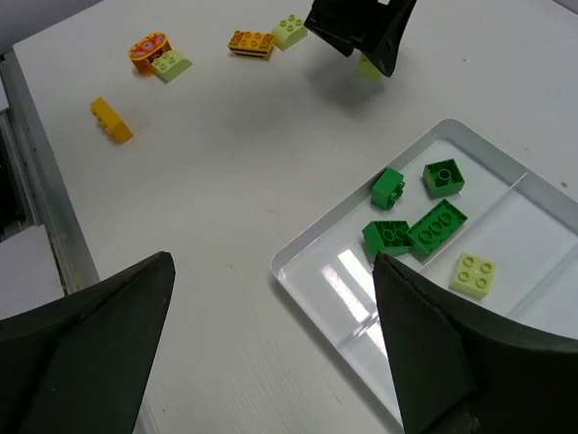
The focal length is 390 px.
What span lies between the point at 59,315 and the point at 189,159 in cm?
43.0

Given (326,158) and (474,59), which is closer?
(326,158)

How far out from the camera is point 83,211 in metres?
0.482

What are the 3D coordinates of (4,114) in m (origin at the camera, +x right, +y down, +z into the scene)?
(-0.436, -0.157, 0.587)

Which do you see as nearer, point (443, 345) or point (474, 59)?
point (443, 345)

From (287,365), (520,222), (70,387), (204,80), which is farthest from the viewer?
(204,80)

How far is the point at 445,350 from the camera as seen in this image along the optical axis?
83mm

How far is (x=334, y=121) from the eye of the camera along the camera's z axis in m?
0.491

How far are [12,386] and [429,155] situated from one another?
1.468 ft

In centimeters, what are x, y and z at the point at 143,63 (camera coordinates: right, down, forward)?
(-21.2, -22.3, 56.2)

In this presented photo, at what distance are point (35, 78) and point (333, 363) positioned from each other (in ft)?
2.069

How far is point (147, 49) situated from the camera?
22.04 inches

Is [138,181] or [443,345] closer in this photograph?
[443,345]

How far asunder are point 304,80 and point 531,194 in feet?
1.022

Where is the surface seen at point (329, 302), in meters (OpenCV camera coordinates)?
(0.040, 0.085, 0.386)

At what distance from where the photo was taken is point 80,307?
0.292 ft

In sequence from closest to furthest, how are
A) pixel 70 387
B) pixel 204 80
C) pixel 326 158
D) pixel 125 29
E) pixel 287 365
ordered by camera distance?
1. pixel 70 387
2. pixel 287 365
3. pixel 326 158
4. pixel 204 80
5. pixel 125 29

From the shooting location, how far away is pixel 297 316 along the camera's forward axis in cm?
38.6

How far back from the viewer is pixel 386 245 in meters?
0.383

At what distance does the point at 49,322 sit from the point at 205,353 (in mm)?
325

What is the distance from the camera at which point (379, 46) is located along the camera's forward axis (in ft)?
1.334

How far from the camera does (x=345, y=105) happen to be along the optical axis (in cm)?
50.1

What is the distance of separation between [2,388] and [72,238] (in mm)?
470
